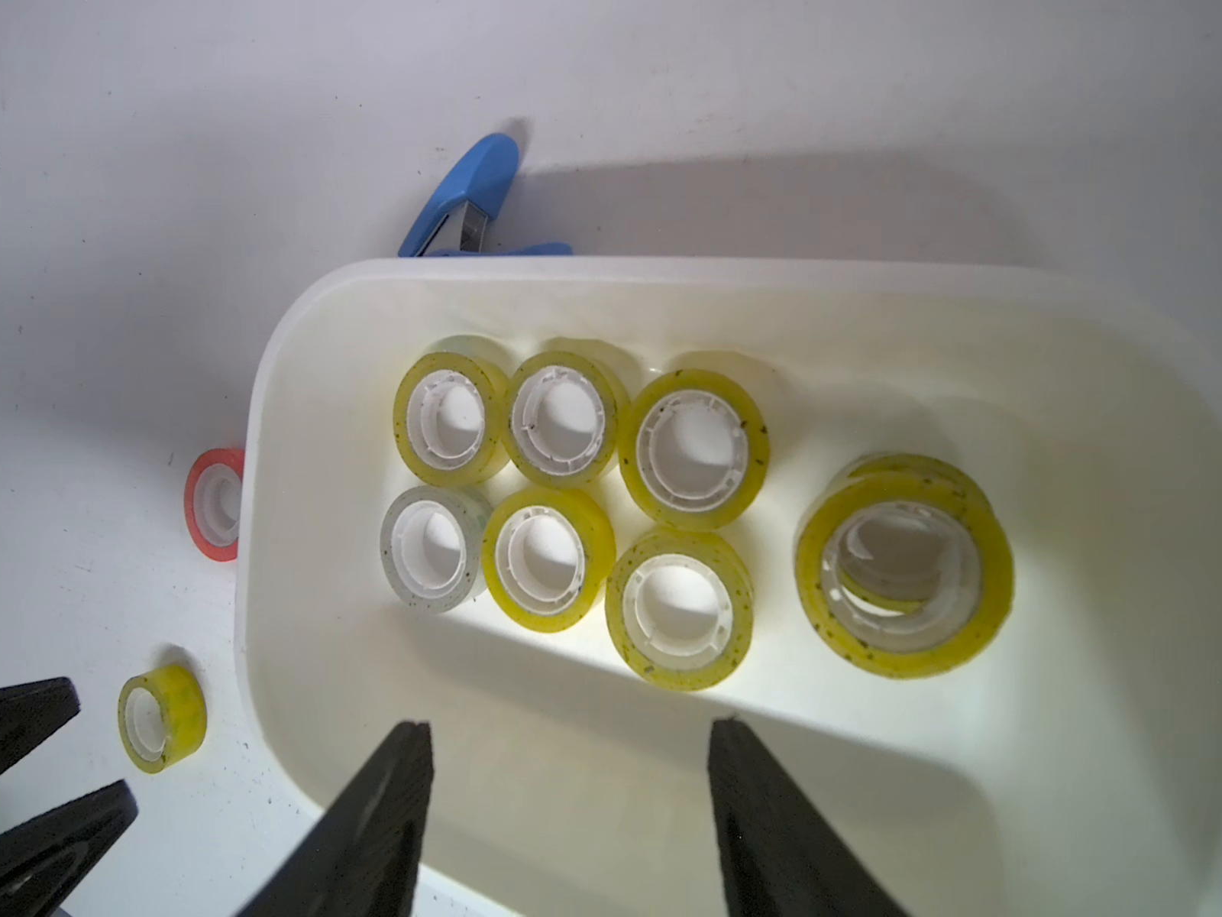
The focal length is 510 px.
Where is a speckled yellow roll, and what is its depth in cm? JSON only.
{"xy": [551, 533], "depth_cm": 20.2}
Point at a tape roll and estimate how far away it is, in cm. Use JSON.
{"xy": [678, 597], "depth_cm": 18.7}
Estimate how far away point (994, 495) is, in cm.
15.4
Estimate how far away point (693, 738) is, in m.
0.185
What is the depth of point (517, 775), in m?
0.189
